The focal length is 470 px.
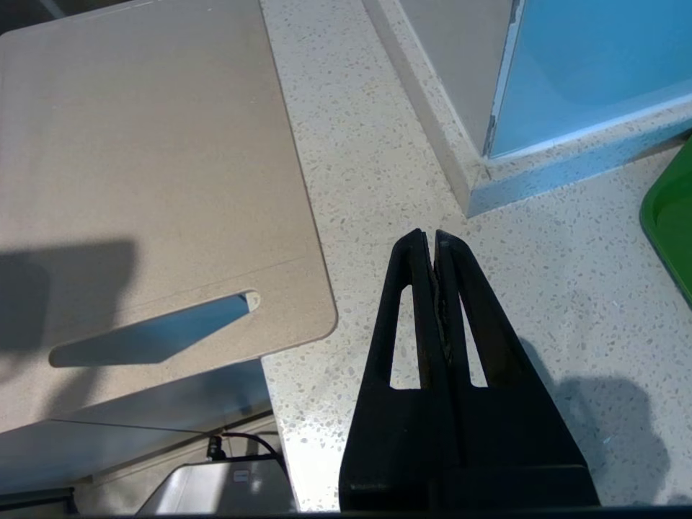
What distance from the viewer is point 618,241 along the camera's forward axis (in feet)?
0.998

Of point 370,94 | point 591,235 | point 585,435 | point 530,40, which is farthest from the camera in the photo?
point 370,94

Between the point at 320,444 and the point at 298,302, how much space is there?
0.308 feet

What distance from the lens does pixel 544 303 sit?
0.296 metres

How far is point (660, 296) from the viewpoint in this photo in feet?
0.932

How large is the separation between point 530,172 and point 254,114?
234 mm

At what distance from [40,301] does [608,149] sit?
41.7cm

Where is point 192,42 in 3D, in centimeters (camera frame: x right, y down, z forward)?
(-14.2, -20.3, 44.5)

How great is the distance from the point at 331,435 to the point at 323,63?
12.44 inches

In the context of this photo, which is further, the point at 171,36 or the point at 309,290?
the point at 171,36

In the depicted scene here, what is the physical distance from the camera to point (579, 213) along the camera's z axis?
31.7 cm

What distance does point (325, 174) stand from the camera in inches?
14.62

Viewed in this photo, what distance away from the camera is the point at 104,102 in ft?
1.416

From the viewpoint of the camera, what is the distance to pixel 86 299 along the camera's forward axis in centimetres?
34.9

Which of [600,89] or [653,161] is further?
[653,161]

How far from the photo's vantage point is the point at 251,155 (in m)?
0.385

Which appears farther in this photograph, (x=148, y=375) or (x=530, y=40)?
(x=148, y=375)

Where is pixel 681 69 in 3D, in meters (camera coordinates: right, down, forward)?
(0.209, -0.118, 0.269)

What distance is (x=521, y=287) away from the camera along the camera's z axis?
303mm

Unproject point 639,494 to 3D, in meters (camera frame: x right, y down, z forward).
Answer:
(0.164, 0.131, 0.243)

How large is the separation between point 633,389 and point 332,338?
0.190 m

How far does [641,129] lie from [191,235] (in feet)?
1.082

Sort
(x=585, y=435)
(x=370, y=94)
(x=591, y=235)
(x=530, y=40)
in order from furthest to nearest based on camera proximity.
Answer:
(x=370, y=94)
(x=591, y=235)
(x=585, y=435)
(x=530, y=40)
